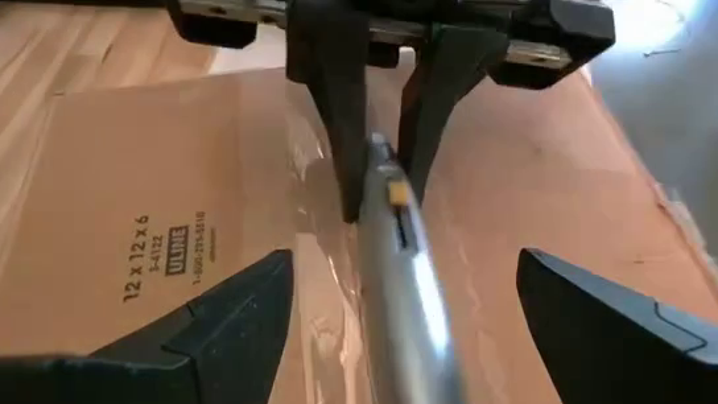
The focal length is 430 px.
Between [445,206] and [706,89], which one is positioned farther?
[706,89]

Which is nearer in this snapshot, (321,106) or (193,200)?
(321,106)

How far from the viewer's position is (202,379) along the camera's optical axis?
0.196 feet

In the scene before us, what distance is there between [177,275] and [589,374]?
0.161 m

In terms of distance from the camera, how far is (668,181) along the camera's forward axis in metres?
1.287

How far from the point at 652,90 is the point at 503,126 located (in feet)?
5.379

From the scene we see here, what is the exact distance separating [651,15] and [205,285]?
7.017 feet

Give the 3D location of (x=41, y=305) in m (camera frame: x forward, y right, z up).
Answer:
(0.179, -0.131, -0.043)

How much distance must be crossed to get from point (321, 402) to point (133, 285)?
9.3 centimetres

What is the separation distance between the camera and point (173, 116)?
0.234 m

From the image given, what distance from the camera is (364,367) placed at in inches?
6.37

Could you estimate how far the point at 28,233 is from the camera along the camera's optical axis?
0.656 ft

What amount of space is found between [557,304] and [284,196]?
0.465 feet

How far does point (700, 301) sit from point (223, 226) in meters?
0.206

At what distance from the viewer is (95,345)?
16.9cm

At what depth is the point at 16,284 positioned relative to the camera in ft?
0.606

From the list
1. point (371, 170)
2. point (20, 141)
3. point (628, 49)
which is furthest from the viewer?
point (628, 49)

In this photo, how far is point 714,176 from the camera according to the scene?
4.239 feet

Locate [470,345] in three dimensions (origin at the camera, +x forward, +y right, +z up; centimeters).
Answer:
(16.6, 4.3, -5.6)

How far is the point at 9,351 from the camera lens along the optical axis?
6.64 inches

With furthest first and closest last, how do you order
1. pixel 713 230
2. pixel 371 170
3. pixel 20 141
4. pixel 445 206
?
pixel 713 230 > pixel 20 141 > pixel 445 206 > pixel 371 170

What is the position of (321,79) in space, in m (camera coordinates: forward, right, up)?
(0.155, -0.014, 0.044)

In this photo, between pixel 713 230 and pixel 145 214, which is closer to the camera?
pixel 145 214
